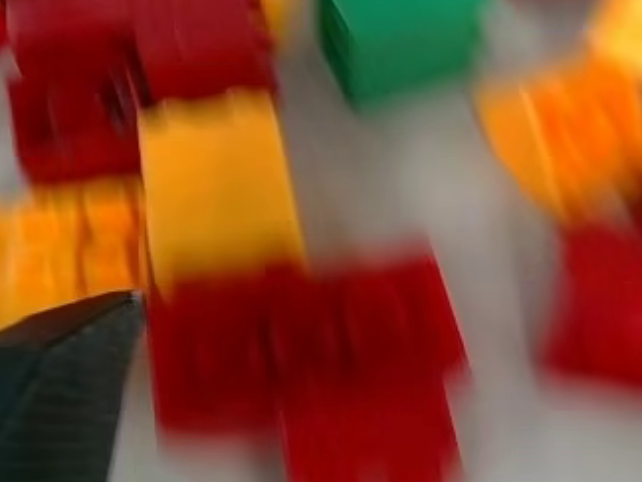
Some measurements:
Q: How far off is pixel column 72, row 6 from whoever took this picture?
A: 7.7 in.
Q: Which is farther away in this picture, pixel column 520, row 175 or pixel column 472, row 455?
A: Pixel column 520, row 175.
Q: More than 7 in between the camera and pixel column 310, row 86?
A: Yes.
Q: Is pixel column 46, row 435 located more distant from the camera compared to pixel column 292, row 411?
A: No.
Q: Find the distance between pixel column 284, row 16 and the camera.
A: 8.9 in.
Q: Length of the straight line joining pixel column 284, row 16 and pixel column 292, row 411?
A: 5.0 in.
